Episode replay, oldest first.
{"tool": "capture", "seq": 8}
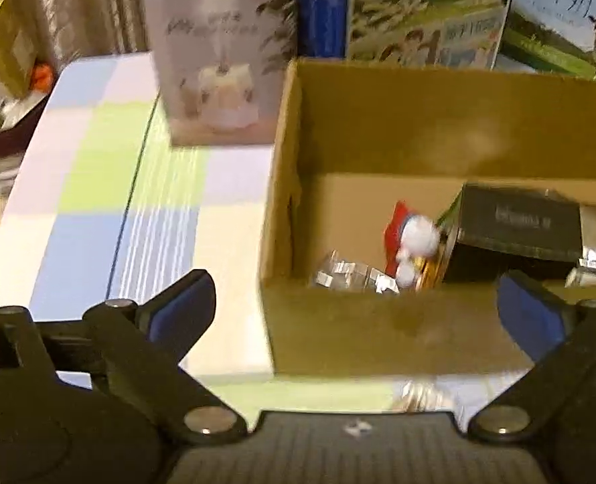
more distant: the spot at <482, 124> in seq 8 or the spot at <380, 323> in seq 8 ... spot at <482, 124> in seq 8
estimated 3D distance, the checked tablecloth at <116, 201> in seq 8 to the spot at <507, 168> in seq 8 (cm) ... 38.4
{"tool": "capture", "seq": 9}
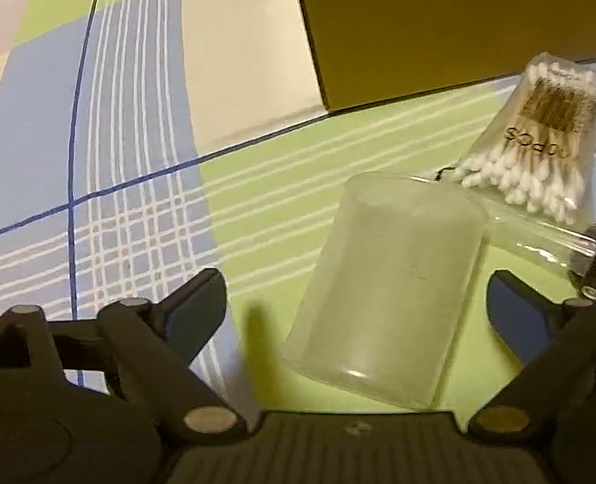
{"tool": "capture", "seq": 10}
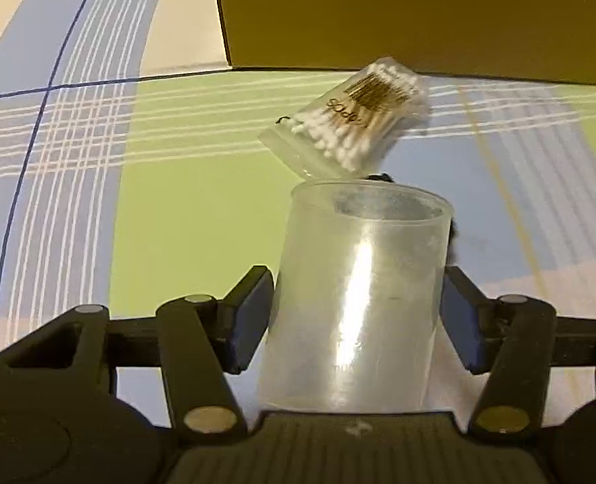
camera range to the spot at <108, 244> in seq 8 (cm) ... 43.2
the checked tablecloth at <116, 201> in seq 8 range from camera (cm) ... 46.4
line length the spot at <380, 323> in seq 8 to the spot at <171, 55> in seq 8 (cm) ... 29.9
